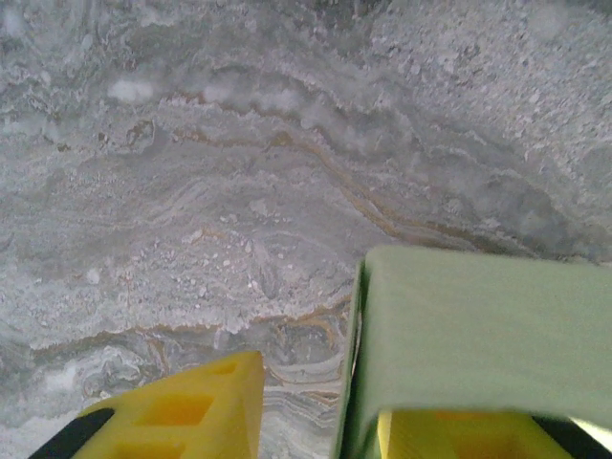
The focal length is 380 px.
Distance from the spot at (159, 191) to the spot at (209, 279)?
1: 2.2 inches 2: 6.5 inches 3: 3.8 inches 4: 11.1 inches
1: 2.2 inches
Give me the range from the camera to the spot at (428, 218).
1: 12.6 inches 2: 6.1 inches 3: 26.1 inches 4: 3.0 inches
2: 6.1 inches
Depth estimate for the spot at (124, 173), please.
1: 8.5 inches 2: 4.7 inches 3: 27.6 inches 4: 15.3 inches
1: 8.5 inches
